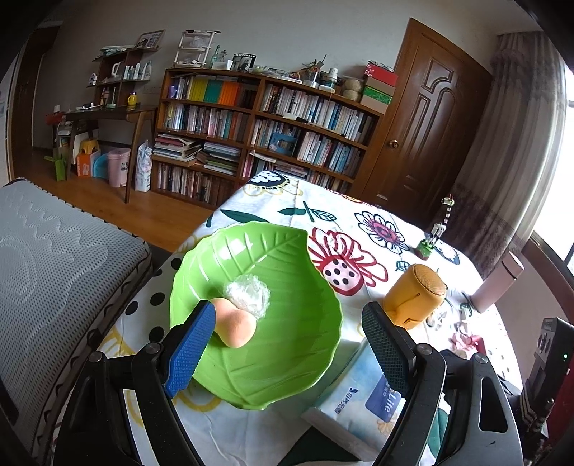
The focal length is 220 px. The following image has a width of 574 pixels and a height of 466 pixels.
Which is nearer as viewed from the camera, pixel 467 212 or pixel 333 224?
pixel 333 224

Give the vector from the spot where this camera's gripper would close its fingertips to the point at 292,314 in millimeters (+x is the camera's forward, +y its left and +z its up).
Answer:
(116, -6, -48)

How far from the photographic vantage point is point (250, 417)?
0.479 feet

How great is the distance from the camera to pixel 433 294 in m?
0.227

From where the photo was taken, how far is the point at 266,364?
18.8cm

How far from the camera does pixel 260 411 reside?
153 mm

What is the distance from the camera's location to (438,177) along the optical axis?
1.475m

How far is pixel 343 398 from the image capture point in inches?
5.47

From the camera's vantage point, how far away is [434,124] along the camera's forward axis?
1.268m

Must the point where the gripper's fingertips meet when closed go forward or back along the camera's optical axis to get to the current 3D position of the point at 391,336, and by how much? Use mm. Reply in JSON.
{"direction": "back", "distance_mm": 48}

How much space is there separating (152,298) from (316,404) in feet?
0.653

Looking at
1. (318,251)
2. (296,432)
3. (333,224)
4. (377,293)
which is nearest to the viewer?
(296,432)

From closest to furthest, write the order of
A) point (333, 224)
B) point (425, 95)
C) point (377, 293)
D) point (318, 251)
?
point (377, 293) → point (318, 251) → point (333, 224) → point (425, 95)

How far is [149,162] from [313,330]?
1865 mm

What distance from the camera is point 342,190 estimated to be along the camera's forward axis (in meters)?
1.528

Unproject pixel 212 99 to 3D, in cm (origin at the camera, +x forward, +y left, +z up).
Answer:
(128.1, 54.1, 103.6)

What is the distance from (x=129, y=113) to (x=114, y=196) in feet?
2.424

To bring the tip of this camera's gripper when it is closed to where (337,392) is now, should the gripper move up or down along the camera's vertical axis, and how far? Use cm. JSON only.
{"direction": "down", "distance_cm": 8.4}

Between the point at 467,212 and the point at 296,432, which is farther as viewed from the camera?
the point at 467,212

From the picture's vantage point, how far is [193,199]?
167.2 cm

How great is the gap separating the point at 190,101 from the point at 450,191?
6.854ft

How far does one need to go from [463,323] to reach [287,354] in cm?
34.9

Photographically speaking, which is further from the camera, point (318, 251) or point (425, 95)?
point (425, 95)

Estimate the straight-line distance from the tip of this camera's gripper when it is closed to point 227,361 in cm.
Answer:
10.5

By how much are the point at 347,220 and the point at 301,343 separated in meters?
0.334

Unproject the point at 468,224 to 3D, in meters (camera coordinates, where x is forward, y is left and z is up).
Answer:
(1.175, -1.282, 0.134)

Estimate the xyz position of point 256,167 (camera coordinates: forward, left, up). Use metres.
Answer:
(1.503, 0.226, 0.536)
